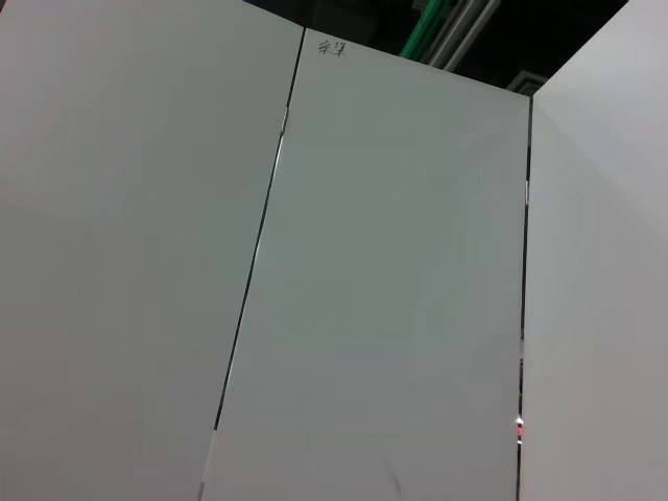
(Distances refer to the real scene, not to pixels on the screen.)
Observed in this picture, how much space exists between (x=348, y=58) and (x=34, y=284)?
0.540m

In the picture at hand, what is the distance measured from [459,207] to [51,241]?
554mm

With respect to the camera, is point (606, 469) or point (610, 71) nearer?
point (606, 469)

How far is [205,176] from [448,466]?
0.491m

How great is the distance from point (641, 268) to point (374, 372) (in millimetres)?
342

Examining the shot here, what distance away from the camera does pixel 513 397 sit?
873 millimetres

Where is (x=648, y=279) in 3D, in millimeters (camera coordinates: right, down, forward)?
(339, 30, 704)

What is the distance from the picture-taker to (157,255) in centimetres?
78.7

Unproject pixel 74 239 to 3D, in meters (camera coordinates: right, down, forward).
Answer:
(-0.318, -0.015, 0.761)

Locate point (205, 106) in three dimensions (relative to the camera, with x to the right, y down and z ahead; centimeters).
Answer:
(-18.6, -19.9, 86.9)

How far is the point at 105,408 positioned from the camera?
713 millimetres

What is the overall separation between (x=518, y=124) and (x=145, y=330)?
2.159ft

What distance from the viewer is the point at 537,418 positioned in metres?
0.841

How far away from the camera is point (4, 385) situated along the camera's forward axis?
68.6 cm

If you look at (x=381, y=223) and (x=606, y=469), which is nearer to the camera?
(x=606, y=469)

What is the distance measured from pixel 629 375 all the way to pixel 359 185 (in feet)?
1.387

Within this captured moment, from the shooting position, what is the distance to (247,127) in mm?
880

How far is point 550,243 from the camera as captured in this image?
0.893 metres

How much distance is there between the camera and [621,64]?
31.90 inches

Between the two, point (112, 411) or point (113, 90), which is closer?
point (112, 411)

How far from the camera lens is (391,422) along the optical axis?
0.810 meters
